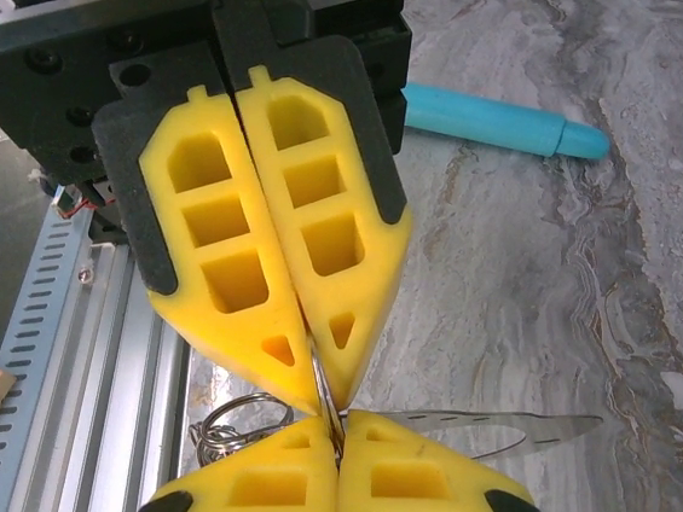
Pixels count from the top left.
Is the point at (525, 30) in front of the point at (289, 41), as seen from the camera? Reply YES or NO.
NO.

What is the depth value of the point at (638, 47) in cm? Reply in plain English.
The depth is 43.6 cm.

What's the depth to the point at (596, 118) in cm? Reply in plain English.
I'd estimate 39.1 cm.

What is the depth value of the point at (455, 80) in cm? Reply in plain English.
That's 43.6 cm.

Guess how far the point at (381, 484) is from the lens. (in cm) Reply in plain English.
The point at (381, 484) sits about 7.1 cm away.

Give the depth of the point at (110, 234) relative to the camera. (in cm) Reply in plain English.
36.3 cm, roughly.

